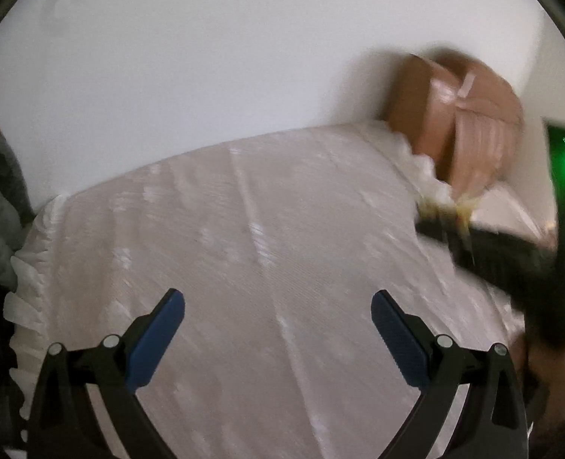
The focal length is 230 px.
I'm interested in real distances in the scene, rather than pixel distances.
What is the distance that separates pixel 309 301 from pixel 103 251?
0.25m

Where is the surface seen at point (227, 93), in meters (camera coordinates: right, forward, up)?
(-0.077, 0.286, 0.195)

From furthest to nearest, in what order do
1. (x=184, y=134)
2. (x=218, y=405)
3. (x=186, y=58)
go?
(x=184, y=134) → (x=186, y=58) → (x=218, y=405)

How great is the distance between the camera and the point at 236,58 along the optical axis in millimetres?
247

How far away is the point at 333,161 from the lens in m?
0.35

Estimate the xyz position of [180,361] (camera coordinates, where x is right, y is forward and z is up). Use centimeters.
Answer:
(-9.2, 17.0, -11.9)

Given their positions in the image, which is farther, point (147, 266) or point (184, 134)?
point (184, 134)

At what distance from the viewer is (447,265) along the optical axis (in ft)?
0.83

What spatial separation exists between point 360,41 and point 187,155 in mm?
349

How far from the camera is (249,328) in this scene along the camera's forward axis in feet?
0.65

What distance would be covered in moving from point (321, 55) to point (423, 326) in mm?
379

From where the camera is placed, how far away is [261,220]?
26.9cm

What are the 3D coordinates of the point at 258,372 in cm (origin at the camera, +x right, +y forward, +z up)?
(-2.0, 17.4, -12.5)

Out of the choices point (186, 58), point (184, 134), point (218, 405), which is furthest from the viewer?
point (184, 134)

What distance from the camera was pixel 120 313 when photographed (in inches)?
7.25

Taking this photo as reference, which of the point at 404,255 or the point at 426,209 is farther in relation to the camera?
the point at 404,255

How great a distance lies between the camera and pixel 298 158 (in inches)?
13.43

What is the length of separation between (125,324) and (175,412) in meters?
0.10

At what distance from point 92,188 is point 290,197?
1.026ft

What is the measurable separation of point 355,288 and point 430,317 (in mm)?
101

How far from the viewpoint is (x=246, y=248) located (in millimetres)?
246

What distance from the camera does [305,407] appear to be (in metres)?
0.16

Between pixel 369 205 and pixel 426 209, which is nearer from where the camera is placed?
pixel 426 209
